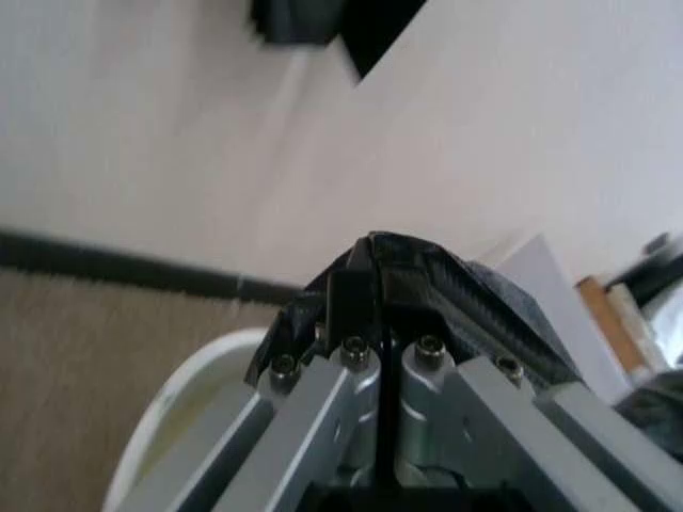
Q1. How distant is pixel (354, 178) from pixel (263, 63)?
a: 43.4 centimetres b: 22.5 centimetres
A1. b

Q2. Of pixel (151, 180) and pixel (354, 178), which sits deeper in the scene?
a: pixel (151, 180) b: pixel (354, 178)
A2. b

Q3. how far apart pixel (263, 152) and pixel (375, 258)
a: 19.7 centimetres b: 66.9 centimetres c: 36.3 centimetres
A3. c

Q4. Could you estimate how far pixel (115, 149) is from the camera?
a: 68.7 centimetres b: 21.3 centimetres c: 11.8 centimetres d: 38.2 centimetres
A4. d

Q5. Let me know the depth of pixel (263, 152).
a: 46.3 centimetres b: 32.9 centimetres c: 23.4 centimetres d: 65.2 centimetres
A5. a

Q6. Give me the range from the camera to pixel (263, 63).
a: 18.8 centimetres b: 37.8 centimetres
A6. b

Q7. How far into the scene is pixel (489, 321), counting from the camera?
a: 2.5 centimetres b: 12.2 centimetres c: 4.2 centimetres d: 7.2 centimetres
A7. b

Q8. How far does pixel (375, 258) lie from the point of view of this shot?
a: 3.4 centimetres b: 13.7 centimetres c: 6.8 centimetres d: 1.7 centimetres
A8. b

